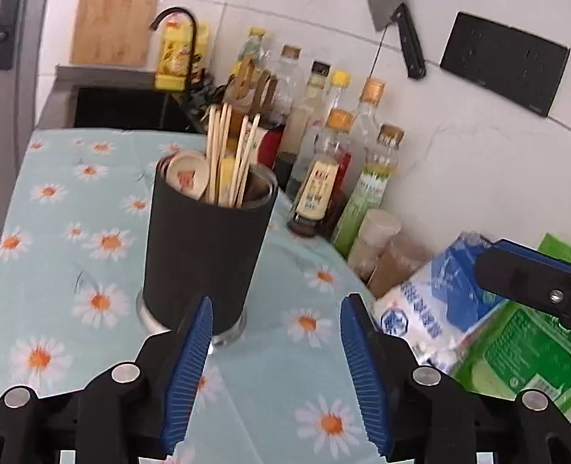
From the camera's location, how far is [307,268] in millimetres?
518

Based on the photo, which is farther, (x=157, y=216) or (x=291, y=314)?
(x=291, y=314)

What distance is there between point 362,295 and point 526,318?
0.725 feet

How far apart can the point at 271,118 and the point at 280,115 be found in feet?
0.072

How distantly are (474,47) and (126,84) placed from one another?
3.352 feet

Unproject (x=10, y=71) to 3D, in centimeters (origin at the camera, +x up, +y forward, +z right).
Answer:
(50.6, 88.8, -89.6)

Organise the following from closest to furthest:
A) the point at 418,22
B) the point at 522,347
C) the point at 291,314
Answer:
1. the point at 522,347
2. the point at 291,314
3. the point at 418,22

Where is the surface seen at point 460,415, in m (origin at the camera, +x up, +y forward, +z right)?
(-0.039, 0.066, 0.037)

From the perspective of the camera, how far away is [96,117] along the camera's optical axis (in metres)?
1.032

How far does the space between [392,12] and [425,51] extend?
0.092 metres

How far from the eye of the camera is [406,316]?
1.385ft

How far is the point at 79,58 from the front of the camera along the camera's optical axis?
96.2 cm

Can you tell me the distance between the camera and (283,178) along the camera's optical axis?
69.5 centimetres

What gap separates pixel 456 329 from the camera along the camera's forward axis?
39.2 centimetres

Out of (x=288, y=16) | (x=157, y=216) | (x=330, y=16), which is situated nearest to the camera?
(x=157, y=216)

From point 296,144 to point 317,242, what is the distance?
193 millimetres

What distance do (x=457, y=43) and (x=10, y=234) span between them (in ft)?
2.091

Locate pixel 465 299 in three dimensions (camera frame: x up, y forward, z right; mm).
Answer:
(-78, 387, 205)

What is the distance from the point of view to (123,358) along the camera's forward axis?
0.315m

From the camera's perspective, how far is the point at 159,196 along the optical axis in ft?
0.951

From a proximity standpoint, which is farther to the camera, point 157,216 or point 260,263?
point 260,263

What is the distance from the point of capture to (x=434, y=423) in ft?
0.214

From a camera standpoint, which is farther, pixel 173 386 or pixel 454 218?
pixel 454 218
